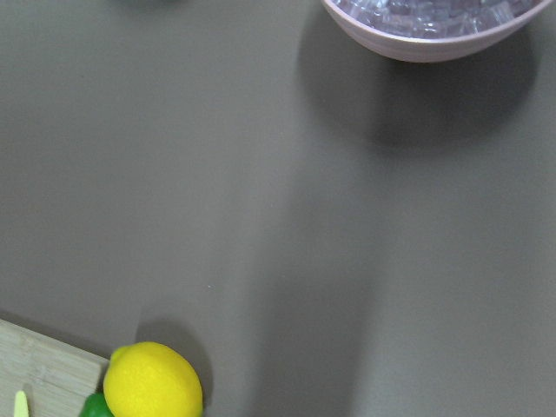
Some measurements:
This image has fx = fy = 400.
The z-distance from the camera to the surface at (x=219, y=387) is 0.363 metres.
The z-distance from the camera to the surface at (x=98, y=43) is 0.434 metres.
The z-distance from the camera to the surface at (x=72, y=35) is 0.442 metres.
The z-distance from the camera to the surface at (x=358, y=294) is 0.346 metres.
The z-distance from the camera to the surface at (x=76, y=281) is 0.407 metres.
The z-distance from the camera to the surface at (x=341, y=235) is 0.355 metres.
